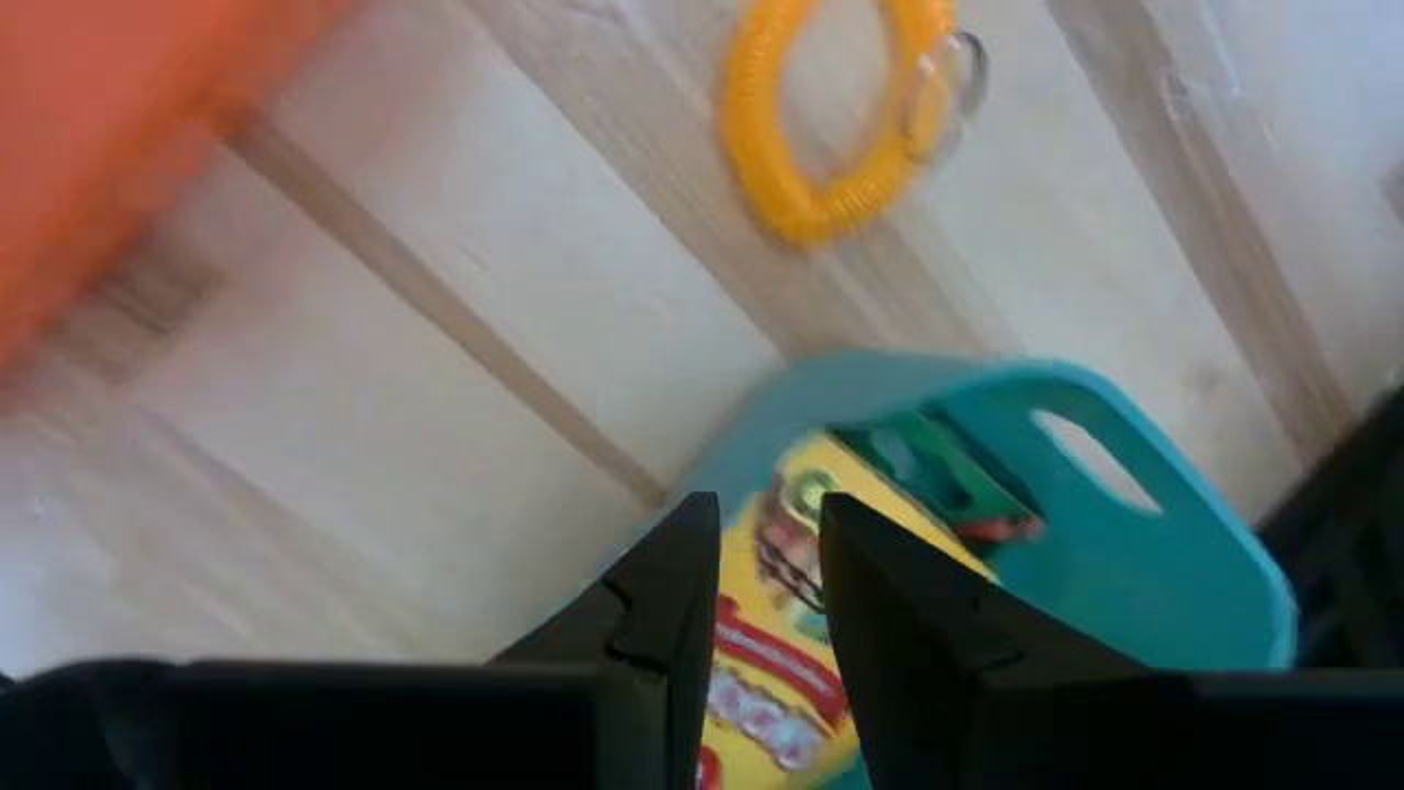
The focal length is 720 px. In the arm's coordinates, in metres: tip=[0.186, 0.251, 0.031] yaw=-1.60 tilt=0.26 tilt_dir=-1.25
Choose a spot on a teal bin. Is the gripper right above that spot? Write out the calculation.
Teal bin: pixel (1163, 580)
Spot straight below the gripper: (702, 429)
Gap right in the picture ≈ 0.080 m
Gap up in the picture ≈ -0.023 m
Picture right, in the arm's axes = (cos(yaw), sin(yaw)) = (cos(-1.60), sin(-1.60)) = (-0.029, -1.000)
Picture up, in the arm's axes = (-sin(yaw), cos(yaw)) = (1.000, -0.029)
Move = gap right * picture right + gap up * picture up = 0.080 * (-0.029, -1.000) + (-0.023) * (1.000, -0.029) = (-0.025, -0.079) m
New position = tip + move = (0.186, 0.251) + (-0.025, -0.079) = (0.161, 0.172) m
Distance to move = sqrt((-0.025)^2 + (-0.079)^2) = 0.083 m
Lined up (within 0.02 m)? 0.083 >= 0.02, so no
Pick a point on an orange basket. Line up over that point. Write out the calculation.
Orange basket: pixel (134, 80)
Spot straight below the gripper: (702, 429)
Gap right in the picture ≈ -0.091 m
Gap up in the picture ≈ 0.065 m
Picture right, in the arm's axes = (cos(yaw), sin(yaw)) = (cos(-1.60), sin(-1.60)) = (-0.029, -1.000)
Picture up, in the arm's axes = (-sin(yaw), cos(yaw)) = (1.000, -0.029)
Move = gap right * picture right + gap up * picture up = -0.091 * (-0.029, -1.000) + 0.065 * (1.000, -0.029) = (0.068, 0.089) m
New position = tip + move = (0.186, 0.251) + (0.068, 0.089) = (0.254, 0.340) m
Distance to move = sqrt(0.068^2 + 0.089^2) = 0.112 m
Lined up before moving (within 0.02 m)? 0.112 >= 0.02, so no
